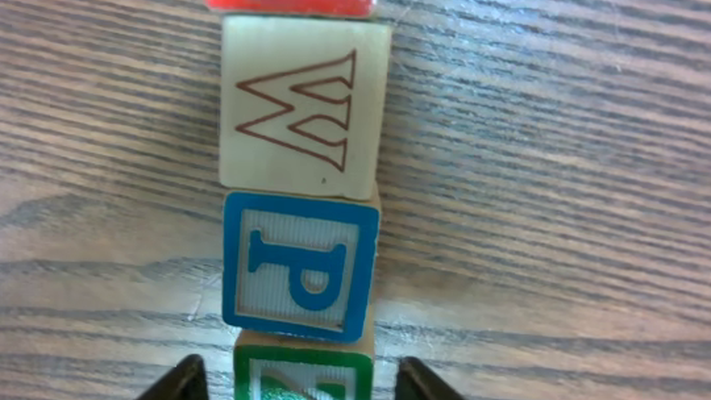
Relative to the jaws, the side-to-side position of the whitish block at pixel (304,75) is 1 millimetre to the right.
The along-axis distance from the fingertips to the whitish block at pixel (304,75) works out to 6 millimetres.
